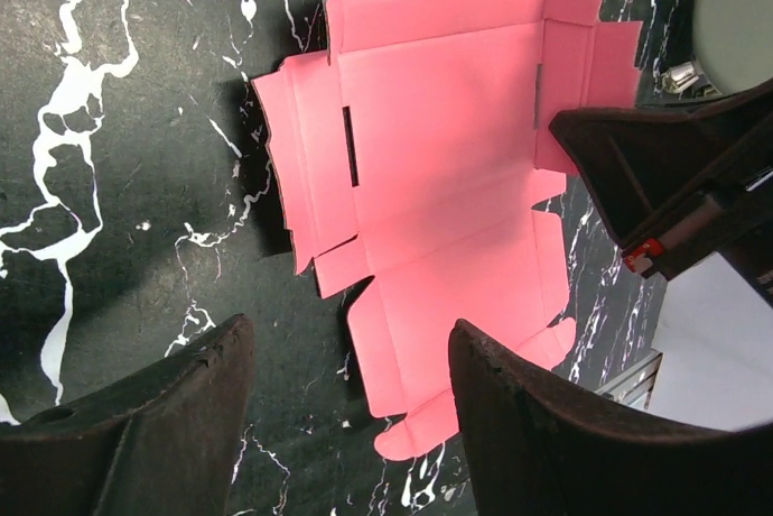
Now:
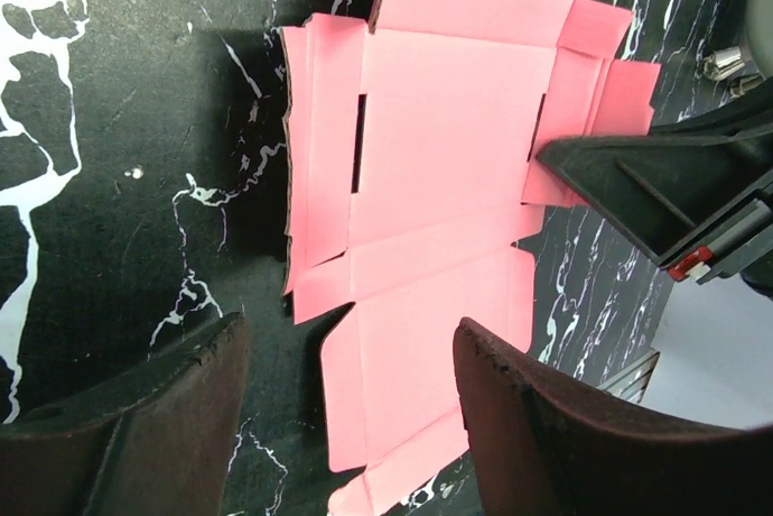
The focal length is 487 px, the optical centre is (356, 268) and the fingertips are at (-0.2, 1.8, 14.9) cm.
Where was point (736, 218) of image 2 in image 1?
[686, 208]
